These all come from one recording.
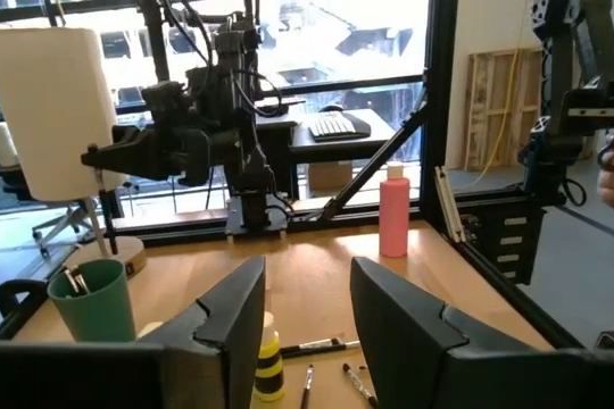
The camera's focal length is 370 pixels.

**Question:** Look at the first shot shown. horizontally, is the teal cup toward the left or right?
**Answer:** left

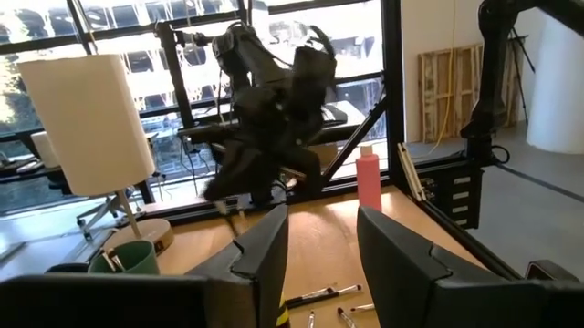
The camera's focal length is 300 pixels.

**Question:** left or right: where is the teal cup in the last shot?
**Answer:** left

